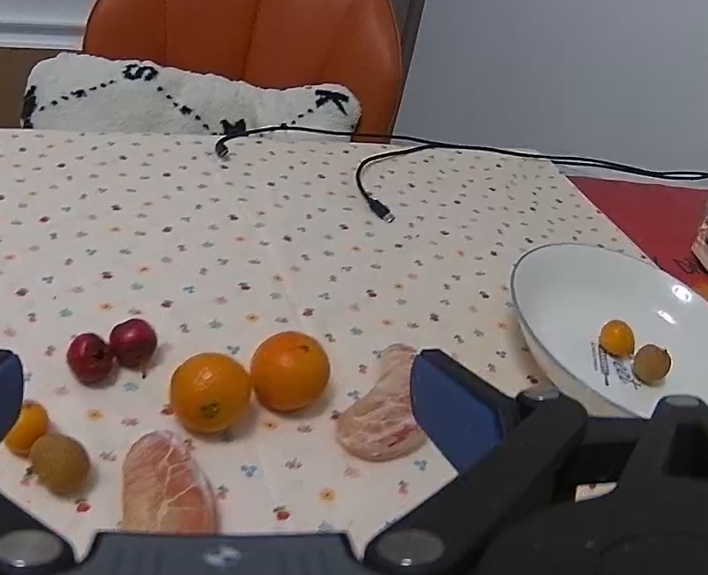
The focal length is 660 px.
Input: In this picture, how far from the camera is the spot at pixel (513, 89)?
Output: 60 in.
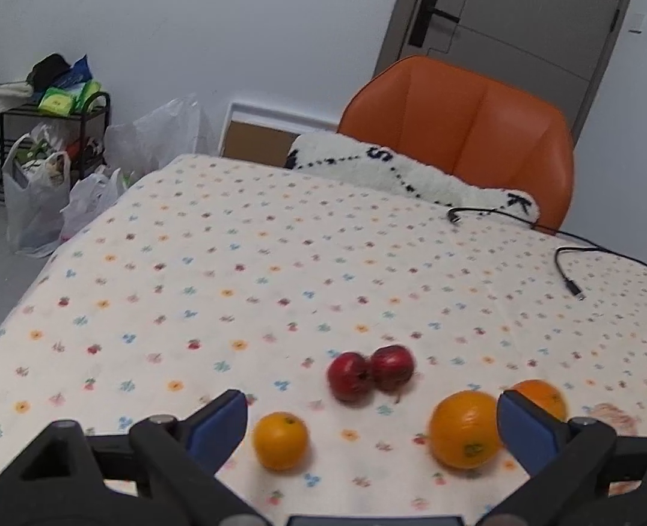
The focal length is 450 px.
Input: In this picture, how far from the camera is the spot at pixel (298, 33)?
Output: 58 in.
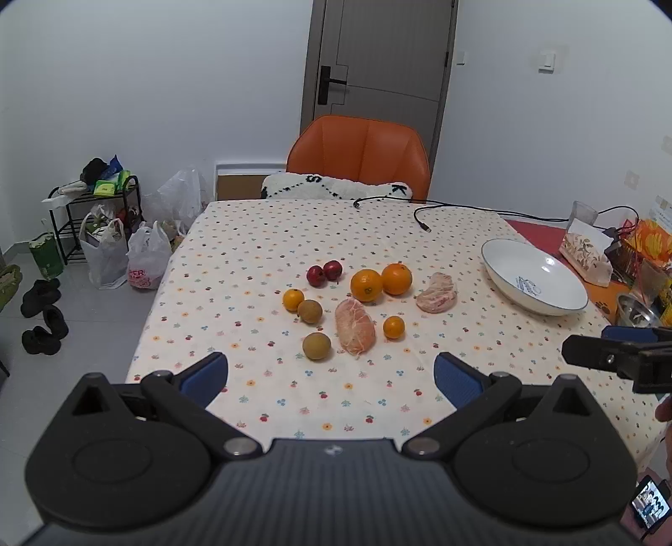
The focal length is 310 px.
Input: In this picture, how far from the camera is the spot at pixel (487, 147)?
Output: 53 in.
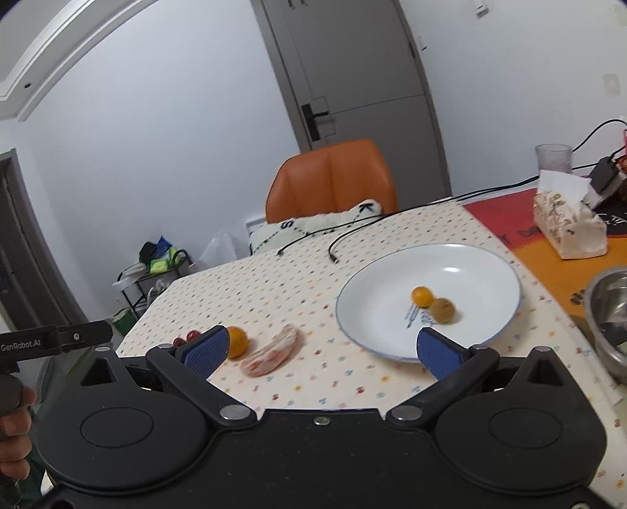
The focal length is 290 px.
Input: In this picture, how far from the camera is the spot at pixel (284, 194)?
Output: 40 in.
